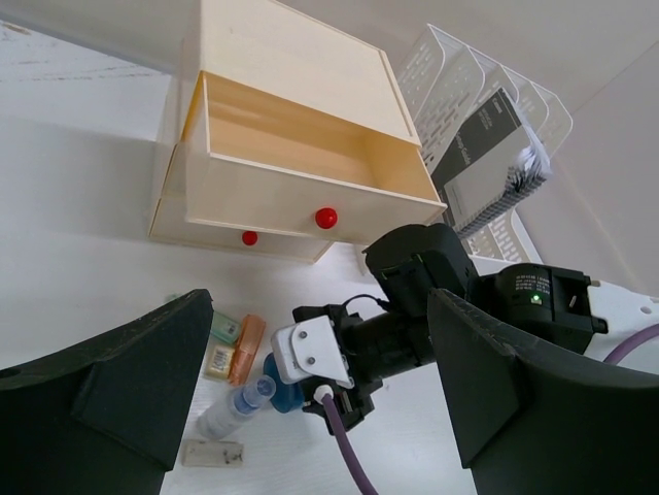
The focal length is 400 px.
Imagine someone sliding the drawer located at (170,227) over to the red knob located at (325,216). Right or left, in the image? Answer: right
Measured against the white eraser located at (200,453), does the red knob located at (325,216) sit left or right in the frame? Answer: right
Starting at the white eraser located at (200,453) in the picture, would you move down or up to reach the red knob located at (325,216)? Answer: up
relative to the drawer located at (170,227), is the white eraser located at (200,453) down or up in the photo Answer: down
